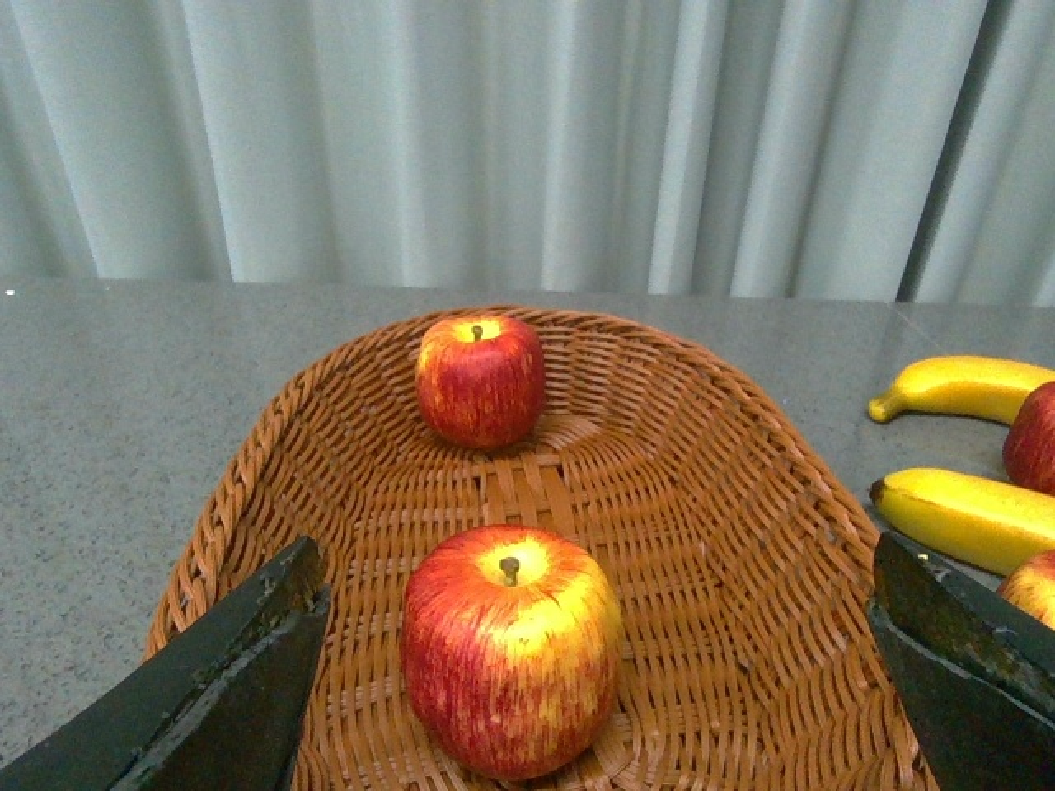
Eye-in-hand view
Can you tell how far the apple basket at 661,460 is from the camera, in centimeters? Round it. 36 cm.
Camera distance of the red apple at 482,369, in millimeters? 325 mm.
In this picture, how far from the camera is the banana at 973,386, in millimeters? 430 mm.
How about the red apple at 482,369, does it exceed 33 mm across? Yes.
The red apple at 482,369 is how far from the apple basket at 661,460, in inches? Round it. 4 in.
